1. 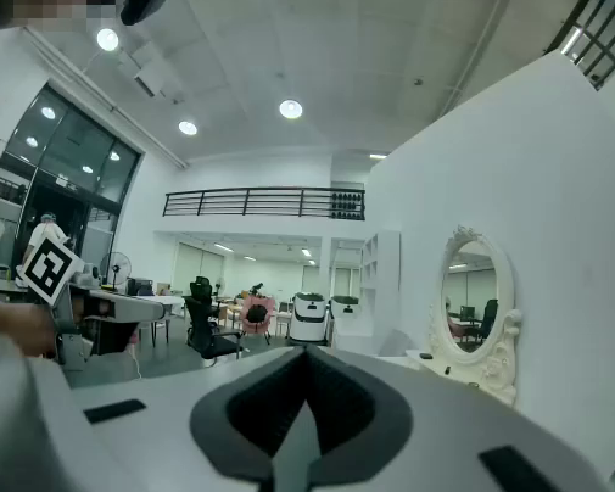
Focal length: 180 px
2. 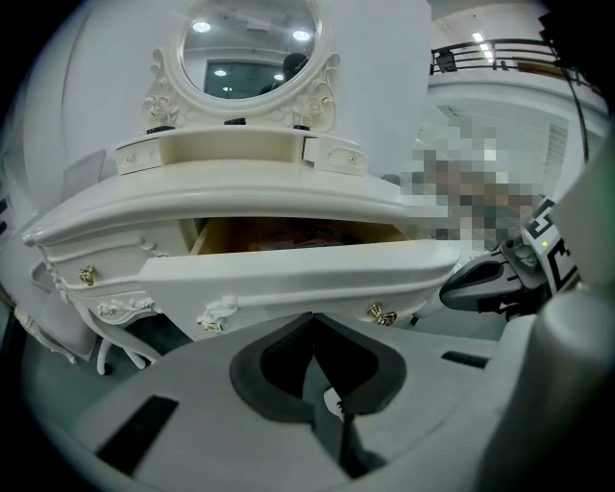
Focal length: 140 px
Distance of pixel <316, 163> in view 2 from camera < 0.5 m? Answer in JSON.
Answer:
{"answer": true}
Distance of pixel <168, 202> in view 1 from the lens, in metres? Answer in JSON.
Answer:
{"answer_m": 4.83}
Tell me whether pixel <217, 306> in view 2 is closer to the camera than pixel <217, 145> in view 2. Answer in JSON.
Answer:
{"answer": true}
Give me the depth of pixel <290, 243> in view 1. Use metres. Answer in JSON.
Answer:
{"answer_m": 4.80}
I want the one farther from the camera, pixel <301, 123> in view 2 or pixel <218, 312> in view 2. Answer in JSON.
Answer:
{"answer": "pixel <301, 123> in view 2"}
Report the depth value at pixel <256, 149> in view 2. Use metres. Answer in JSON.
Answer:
{"answer_m": 0.37}
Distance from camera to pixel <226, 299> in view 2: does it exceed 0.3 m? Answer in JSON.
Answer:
{"answer": false}
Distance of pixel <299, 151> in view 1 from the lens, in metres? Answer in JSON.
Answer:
{"answer_m": 5.03}
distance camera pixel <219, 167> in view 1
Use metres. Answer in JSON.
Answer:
{"answer_m": 5.08}
